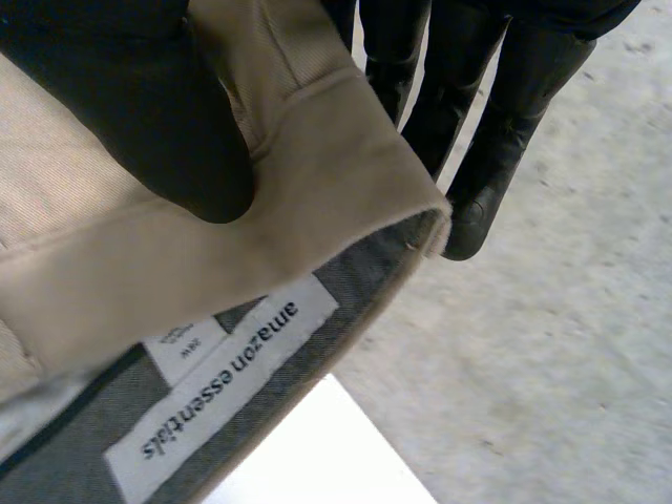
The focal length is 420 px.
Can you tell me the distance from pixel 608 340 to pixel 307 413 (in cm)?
36.9

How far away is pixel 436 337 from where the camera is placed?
56.2 cm

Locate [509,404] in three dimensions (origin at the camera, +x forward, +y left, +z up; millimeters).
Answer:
(526, -227, -200)

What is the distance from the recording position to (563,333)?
0.505 metres

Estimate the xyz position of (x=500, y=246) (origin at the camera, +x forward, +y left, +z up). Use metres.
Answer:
(0.535, -0.217, 0.003)

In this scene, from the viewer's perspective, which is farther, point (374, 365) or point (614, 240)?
point (374, 365)

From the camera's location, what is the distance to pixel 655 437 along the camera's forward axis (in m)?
0.468

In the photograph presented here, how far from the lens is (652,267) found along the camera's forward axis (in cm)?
47.2

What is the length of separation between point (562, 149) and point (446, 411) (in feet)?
1.210

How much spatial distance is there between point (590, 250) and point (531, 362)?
6.13 inches

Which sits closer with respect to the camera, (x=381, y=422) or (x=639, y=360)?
(x=639, y=360)

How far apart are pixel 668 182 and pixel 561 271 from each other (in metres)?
0.151

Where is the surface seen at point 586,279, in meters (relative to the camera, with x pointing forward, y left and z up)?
(0.497, -0.307, -0.038)

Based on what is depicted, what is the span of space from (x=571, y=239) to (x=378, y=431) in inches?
14.32

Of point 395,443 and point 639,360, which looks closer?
point 639,360

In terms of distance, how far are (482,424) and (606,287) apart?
23.1 cm

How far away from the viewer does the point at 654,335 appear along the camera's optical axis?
470 millimetres

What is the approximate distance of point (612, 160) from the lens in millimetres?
490

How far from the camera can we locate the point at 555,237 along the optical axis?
51.1cm

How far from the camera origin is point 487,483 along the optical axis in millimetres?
533

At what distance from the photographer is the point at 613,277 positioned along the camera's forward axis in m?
0.486
